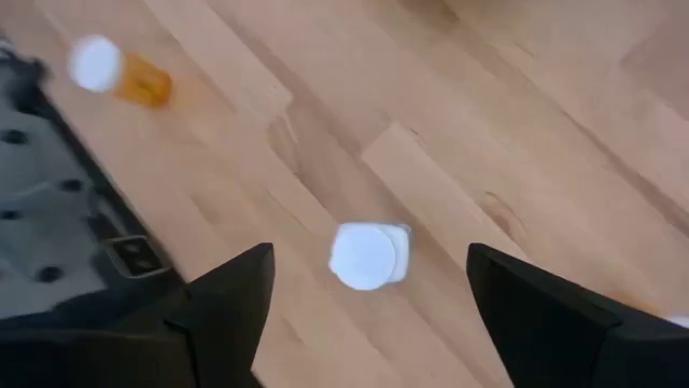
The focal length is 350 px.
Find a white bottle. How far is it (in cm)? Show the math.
Location: (368, 255)
Endpoints: (369, 222), (369, 290)
Span in pixels = 290 - 222 = 68 px
Actual span ~ 3.9 cm
Distance = focal length * actual span / span in pixels = 350 * 3.9 / 68 = 20.1 cm
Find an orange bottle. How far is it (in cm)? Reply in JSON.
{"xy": [116, 71], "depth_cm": 28.4}
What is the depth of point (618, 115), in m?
0.249
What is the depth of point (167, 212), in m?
0.341
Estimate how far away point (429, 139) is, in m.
0.282
